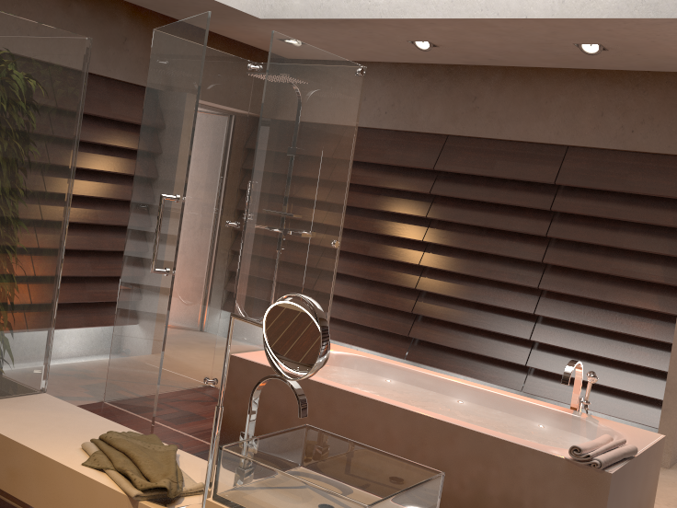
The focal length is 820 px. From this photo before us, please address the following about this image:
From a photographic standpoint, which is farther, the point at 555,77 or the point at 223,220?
the point at 555,77

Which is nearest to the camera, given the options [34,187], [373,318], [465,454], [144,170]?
[34,187]

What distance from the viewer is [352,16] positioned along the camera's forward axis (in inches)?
197

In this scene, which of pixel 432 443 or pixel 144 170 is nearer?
pixel 432 443

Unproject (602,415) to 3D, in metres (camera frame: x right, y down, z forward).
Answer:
(1.86, 1.13, 5.77)

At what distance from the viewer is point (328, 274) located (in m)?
4.96

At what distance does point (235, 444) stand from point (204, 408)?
3.20 m

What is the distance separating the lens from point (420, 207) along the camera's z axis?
6.45m

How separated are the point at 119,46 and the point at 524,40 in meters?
2.86

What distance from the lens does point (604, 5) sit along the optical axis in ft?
13.6

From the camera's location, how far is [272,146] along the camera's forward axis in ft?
14.2

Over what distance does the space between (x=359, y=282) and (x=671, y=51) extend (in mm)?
3105

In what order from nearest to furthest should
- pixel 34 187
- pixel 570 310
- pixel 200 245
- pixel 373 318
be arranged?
1. pixel 34 187
2. pixel 200 245
3. pixel 570 310
4. pixel 373 318

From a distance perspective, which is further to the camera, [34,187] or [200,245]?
[200,245]

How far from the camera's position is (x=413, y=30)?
5109 millimetres

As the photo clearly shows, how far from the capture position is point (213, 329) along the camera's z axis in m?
5.52

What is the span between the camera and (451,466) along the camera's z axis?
141 inches

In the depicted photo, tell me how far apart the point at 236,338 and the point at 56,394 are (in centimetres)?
130

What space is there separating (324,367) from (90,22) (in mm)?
2912

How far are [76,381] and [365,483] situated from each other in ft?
11.8

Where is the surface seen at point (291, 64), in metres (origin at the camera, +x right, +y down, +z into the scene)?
(-0.25, -1.01, 4.35)

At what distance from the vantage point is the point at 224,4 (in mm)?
5138

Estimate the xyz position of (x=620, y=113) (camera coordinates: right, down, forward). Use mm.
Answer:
(1954, -973, 5631)
